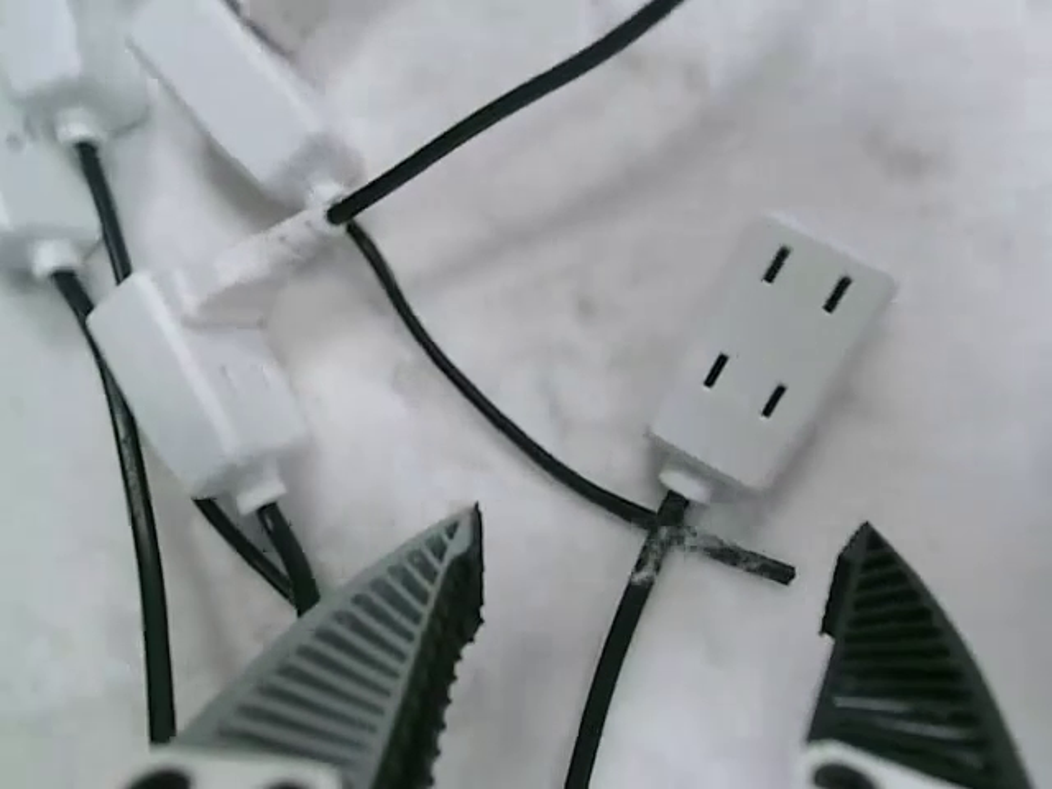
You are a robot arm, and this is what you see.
**I'm curious how wide the white plug at pixel (794, 308) is. In inches, please. Digits only.**
1.0

**At what distance from the camera does the white plug at pixel (794, 308) appear? In inches, please. Digits only.**
5.4

**Any idea how wide the white socket block at pixel (209, 395) is? In inches, please. Digits only.**
1.3

**real length of the white socket block at pixel (209, 395)? In inches, please. Digits only.**
2.2

**Give me a length estimate for the white plug at pixel (794, 308). In inches, please. Digits only.**
2.2

